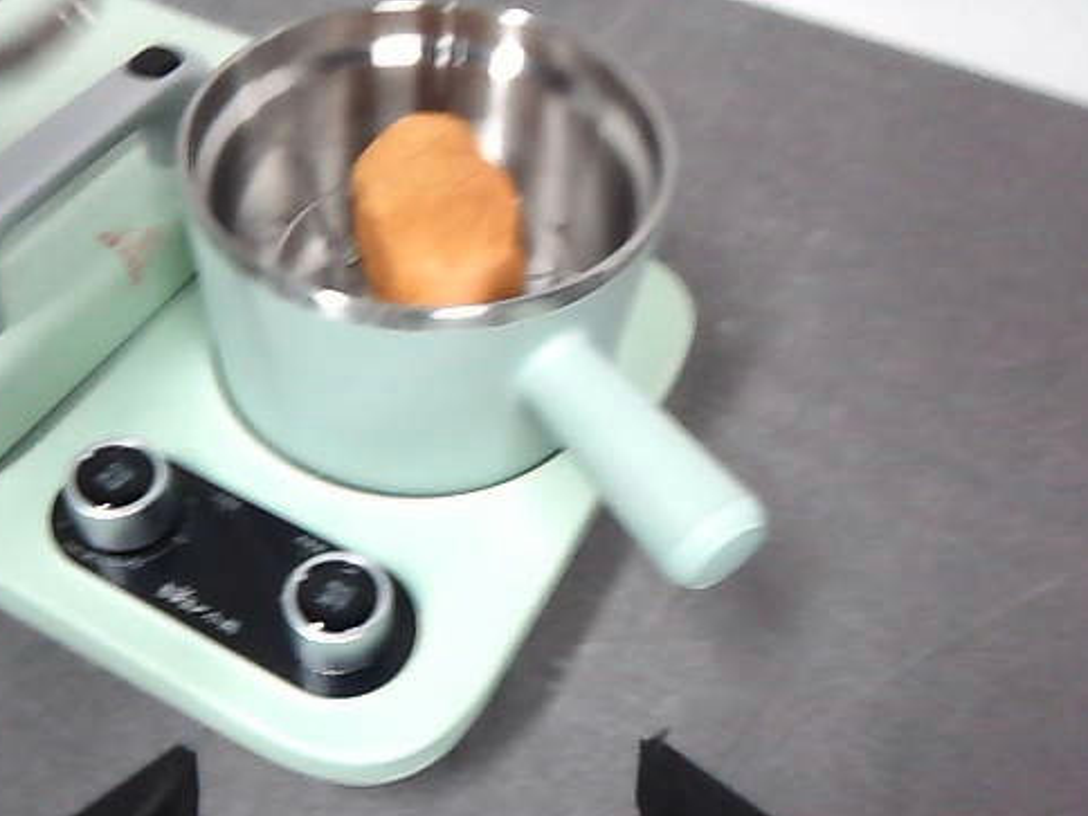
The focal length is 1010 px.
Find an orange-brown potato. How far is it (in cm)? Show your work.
Pixel: (439, 205)
Endpoints: (350, 221), (517, 197)
Apparent span = √((517 - 350)² + (221 - 197)²) = 169 px
Physical span ≈ 5.5 cm
Depth = focal length · physical span / apparent span = 1010 · 5.5 / 169 = 32.9 cm
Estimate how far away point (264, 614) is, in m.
0.323
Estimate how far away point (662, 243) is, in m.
0.518
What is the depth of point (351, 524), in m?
0.347
